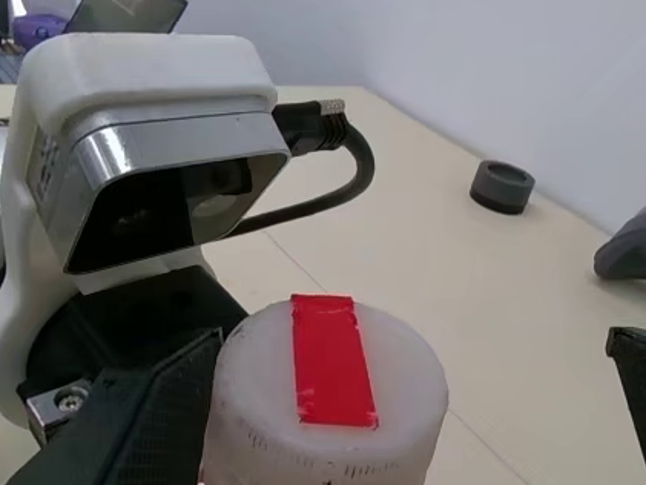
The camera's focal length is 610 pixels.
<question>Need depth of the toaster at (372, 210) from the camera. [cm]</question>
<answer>I can't spot any toaster.</answer>
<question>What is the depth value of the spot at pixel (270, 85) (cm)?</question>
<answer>12.3cm</answer>
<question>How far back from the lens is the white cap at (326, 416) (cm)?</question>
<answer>9.2cm</answer>
